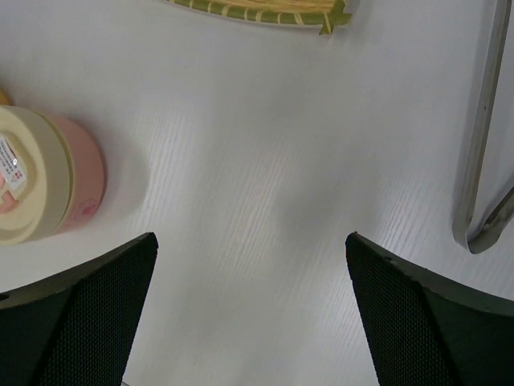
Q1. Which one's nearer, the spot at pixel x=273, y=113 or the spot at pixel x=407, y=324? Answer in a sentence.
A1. Of the spot at pixel x=273, y=113 and the spot at pixel x=407, y=324, the camera is closer to the spot at pixel x=407, y=324.

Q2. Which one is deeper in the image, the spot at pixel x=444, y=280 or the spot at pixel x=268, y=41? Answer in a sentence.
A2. Of the spot at pixel x=268, y=41 and the spot at pixel x=444, y=280, the one sitting further away is the spot at pixel x=268, y=41.

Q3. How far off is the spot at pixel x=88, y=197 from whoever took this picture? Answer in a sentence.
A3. Measured from the camera, the spot at pixel x=88, y=197 is 280 mm away.

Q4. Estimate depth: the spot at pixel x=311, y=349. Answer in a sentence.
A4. The picture puts the spot at pixel x=311, y=349 at a depth of 258 mm.

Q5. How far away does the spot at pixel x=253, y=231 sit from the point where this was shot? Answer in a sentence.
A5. From where the picture was taken, the spot at pixel x=253, y=231 is about 263 mm away.

